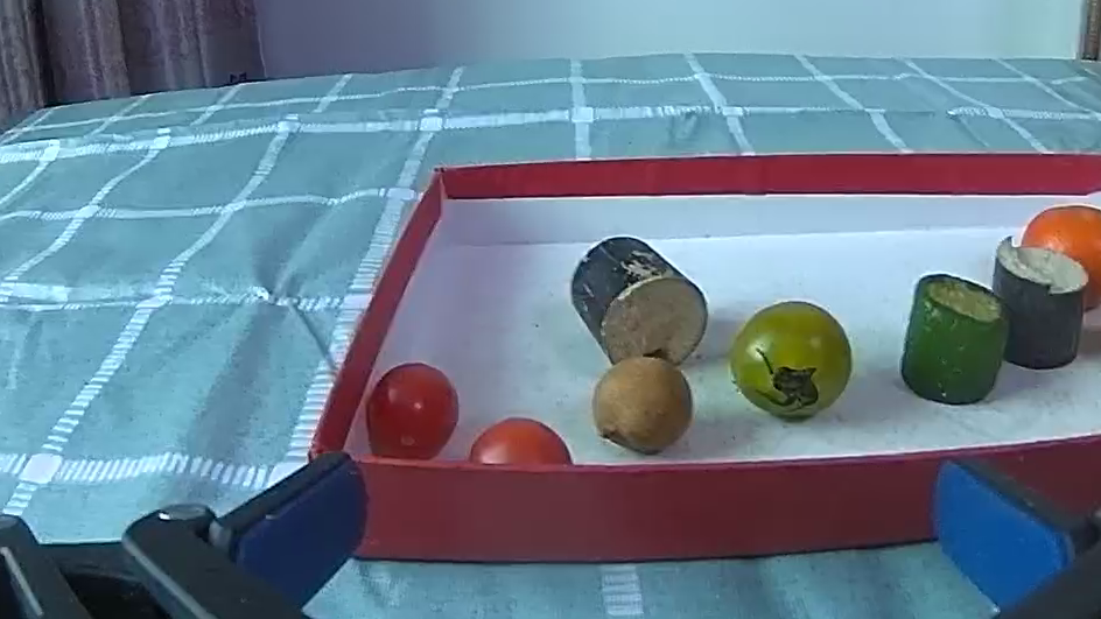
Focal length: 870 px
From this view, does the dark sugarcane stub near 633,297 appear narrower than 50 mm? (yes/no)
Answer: yes
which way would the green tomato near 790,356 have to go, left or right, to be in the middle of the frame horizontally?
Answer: left
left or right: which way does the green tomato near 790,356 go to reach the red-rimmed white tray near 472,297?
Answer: left
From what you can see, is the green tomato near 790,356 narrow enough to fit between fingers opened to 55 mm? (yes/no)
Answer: yes
